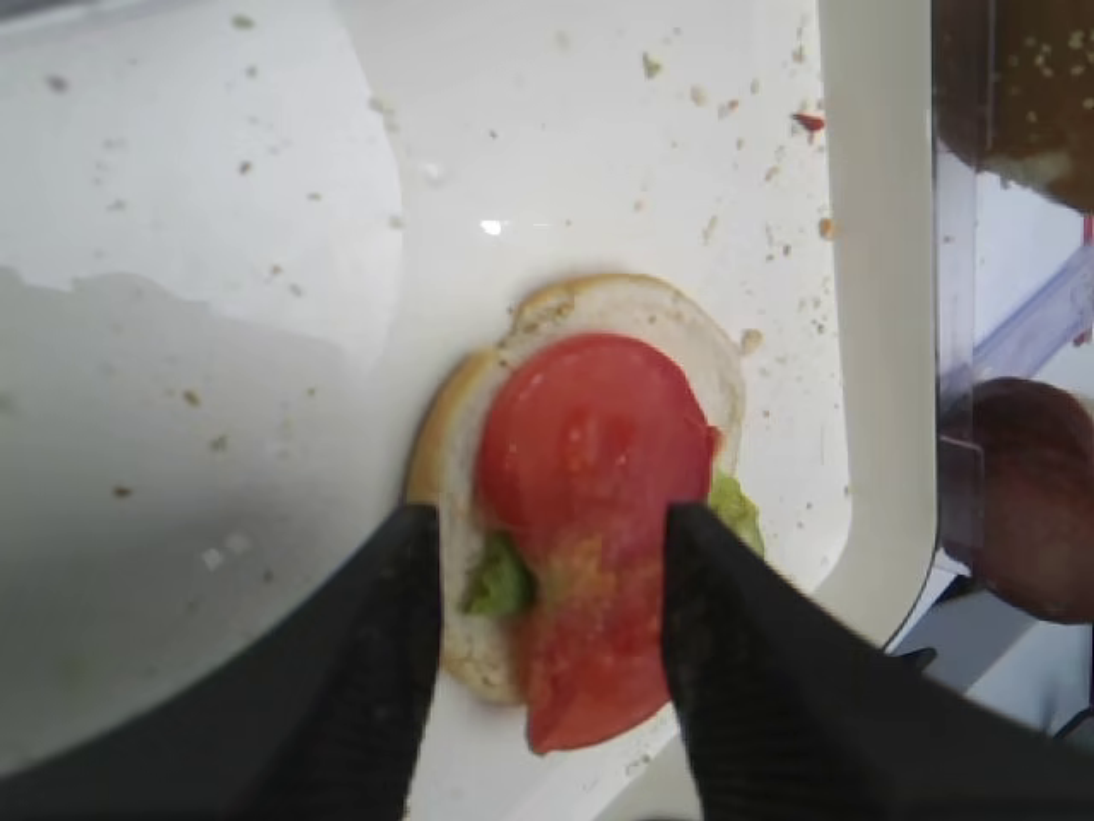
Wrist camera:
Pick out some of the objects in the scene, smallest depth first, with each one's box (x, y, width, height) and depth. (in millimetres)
1. white tray: [0, 0, 935, 821]; 126 mm
2. red tomato slice: [475, 334, 243, 420]; 152 mm
3. green lettuce piece: [463, 532, 72, 87]; 154 mm
4. bread slice: [407, 274, 338, 429]; 158 mm
5. bread slice: [933, 0, 161, 212]; 200 mm

